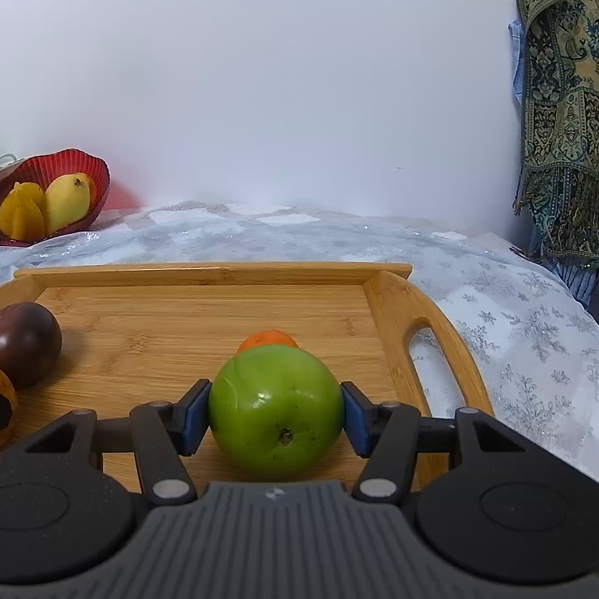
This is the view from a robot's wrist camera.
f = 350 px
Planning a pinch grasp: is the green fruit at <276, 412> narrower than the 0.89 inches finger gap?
no

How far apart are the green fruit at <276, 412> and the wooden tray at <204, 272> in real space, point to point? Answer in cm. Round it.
about 20 centimeters

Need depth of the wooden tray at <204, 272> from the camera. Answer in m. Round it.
about 0.29 meters

